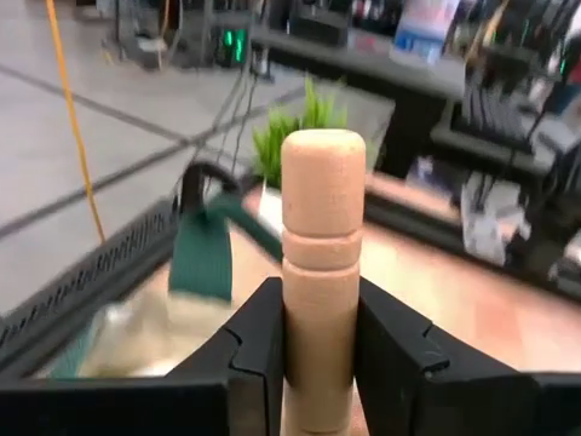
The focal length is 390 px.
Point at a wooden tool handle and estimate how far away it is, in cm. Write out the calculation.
Position in the image: (324, 230)
Edge pixels: (281, 282), (358, 282)
Apparent size = 358 - 281 = 77 px
Actual size ≈ 1.7 cm
Distance from the camera = focal length · actual size / apparent size = 390 · 1.7 / 77 = 8.6 cm
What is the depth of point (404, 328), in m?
0.07
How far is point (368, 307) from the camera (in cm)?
8.4
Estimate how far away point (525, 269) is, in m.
0.47
